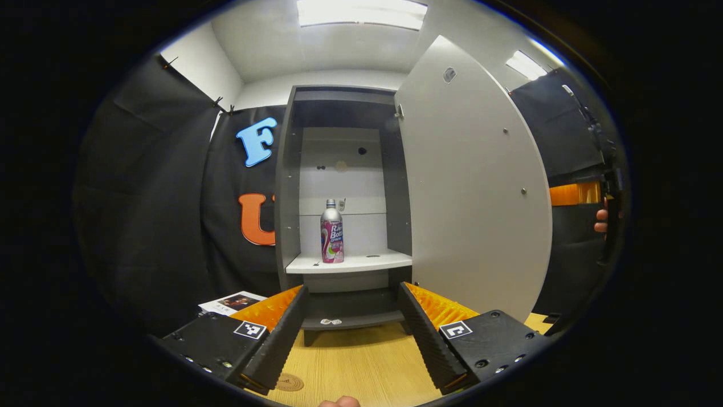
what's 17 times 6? 17 times 6 is 102.
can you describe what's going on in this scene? a wide fisheye view shows a grey cabinet with its pale door swung open and a bottle with a purple and pink label standing on a white shelf inside. two black and orange gripper fingers reach in from the bottom, above a light wooden surface. dark curtains hang on both sides, with big colourful letters on the left one.
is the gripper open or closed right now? it's open, with a wide gap between its two fingers.
How far does the spot at (333,174) lie from the point of view of this shot? Reply in plain English. Somewhere near 27.9in.
Tell me the depth offset from the spot at (294,127) to the spot at (250,133). Reply in plain English. About 14.1in further away.
Tell me how far into the scene the spot at (281,259) sits, measured from the camera. Reply in plain English. The camera is 14.7in from the spot at (281,259).
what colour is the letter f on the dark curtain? the letter f is light blue.
